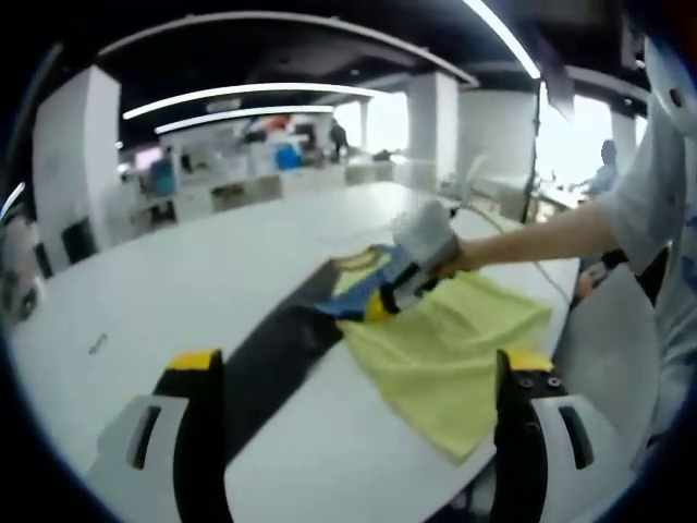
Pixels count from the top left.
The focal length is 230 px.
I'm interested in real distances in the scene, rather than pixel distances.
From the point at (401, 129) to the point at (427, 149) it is 0.95 m.
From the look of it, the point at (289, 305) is 0.39 m from the camera.
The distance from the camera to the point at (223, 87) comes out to 3.27 m.
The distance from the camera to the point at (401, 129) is 4.66 m.
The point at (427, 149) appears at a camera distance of 4.22 m.
